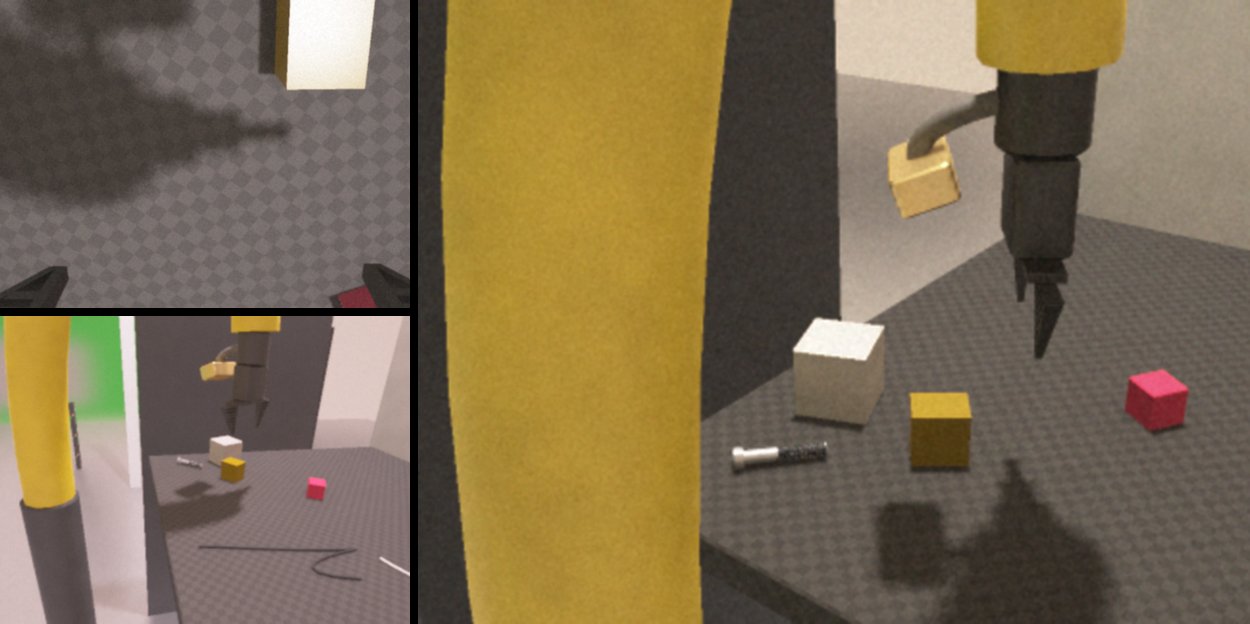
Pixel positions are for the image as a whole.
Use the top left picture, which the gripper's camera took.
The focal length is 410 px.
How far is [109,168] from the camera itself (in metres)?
0.227

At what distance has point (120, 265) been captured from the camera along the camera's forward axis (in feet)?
0.817

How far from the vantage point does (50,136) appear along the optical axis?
0.729 ft

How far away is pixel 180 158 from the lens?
8.82 inches

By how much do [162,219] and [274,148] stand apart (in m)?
0.076

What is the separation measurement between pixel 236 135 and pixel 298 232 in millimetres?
70

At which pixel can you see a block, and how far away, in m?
(323, 42), 0.162 m

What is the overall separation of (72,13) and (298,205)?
0.512 ft

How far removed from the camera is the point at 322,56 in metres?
0.164

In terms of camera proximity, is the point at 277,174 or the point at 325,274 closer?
the point at 277,174

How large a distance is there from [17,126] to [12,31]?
1.92 inches

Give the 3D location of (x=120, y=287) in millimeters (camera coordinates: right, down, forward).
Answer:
(-52, 82, 254)

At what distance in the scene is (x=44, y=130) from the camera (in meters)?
0.221

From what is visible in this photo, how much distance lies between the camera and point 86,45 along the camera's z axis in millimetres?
205

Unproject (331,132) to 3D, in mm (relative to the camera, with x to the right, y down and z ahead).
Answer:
(67, -12, 216)

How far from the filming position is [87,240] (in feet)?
0.799
